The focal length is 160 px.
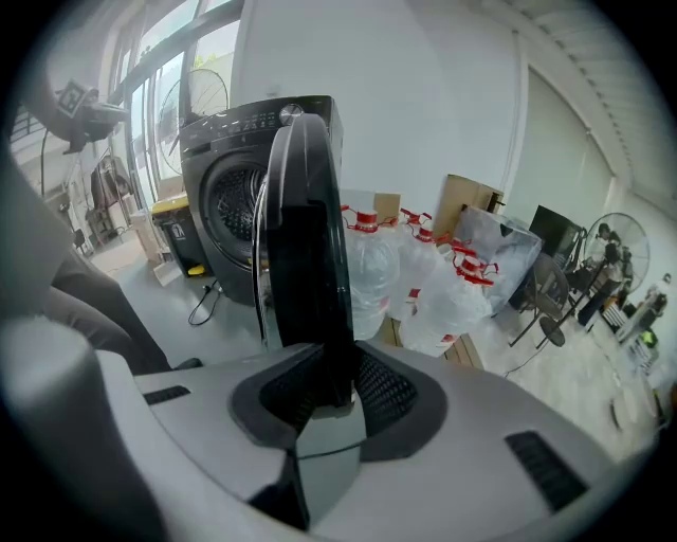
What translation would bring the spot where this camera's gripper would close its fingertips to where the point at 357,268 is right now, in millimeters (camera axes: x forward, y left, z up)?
(387, -57, 43)

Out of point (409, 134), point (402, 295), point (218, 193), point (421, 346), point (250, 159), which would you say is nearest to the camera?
point (250, 159)

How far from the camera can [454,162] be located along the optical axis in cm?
100.2

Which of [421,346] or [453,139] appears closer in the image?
[421,346]

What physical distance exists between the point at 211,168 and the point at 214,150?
6.8cm

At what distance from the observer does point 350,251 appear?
0.498 meters

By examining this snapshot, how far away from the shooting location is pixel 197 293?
84.6cm

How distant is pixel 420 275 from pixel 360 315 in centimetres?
37.1

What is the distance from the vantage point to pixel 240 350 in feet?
2.073

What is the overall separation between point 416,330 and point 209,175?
107.5cm

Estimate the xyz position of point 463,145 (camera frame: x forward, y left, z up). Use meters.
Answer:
(0.912, -0.979, 0.954)

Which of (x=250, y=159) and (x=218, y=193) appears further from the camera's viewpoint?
(x=218, y=193)

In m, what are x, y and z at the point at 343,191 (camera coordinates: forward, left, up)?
(1.023, -0.016, 0.498)

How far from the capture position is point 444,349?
65.1 centimetres

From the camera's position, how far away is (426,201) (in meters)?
1.208

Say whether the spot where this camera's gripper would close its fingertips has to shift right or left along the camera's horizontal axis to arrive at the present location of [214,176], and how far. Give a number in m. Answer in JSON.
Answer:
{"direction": "left", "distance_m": 0.460}

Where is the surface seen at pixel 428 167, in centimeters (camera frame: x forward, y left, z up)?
(105.8, -69.1, 76.5)

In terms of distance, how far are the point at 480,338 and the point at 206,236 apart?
1797 mm

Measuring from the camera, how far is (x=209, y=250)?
64.3 cm

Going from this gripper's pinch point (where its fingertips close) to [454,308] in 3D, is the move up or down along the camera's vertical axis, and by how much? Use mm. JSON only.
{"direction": "down", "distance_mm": 105}

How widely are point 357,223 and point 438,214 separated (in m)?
1.127

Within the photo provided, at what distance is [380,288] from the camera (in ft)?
1.751

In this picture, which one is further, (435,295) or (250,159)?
(435,295)

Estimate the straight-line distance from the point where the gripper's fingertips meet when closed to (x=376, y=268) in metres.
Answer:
0.408

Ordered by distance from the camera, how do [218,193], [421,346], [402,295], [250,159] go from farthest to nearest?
[402,295] → [421,346] → [218,193] → [250,159]

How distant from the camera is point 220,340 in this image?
2.124ft

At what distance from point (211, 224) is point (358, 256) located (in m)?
0.645
